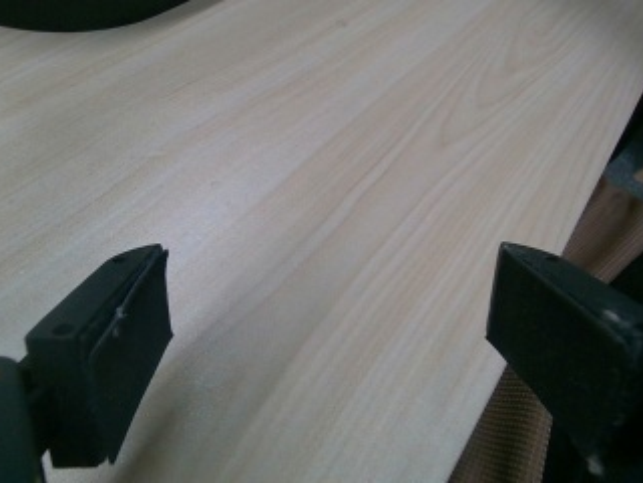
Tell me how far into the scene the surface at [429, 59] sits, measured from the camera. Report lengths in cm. 23.3 cm
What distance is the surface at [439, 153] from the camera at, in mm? 204 mm
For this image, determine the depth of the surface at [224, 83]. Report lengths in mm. 181 mm
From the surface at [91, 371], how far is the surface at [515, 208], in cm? 19.0 cm
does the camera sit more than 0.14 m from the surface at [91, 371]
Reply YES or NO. NO
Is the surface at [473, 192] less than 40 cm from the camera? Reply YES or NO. YES
